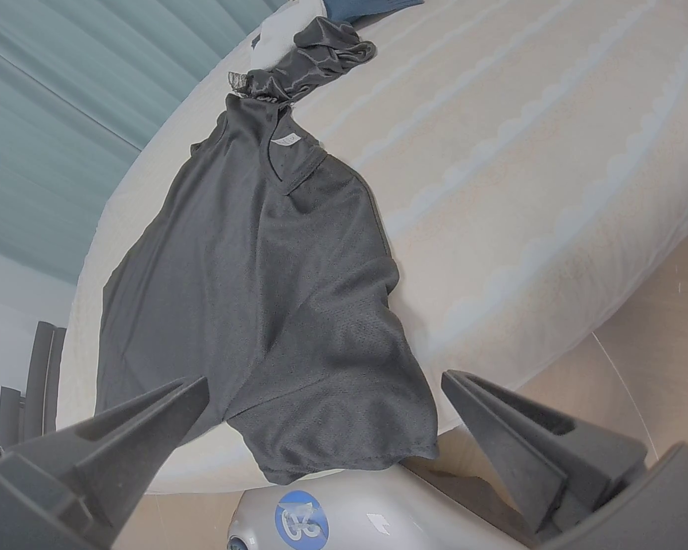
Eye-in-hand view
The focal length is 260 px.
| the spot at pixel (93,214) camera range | 138.5 cm |
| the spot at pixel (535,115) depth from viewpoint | 14.8 cm |
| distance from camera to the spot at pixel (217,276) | 25.7 cm |
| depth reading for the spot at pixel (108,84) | 85.5 cm |
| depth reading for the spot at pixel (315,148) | 21.1 cm |
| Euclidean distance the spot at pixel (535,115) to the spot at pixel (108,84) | 190.2 cm |
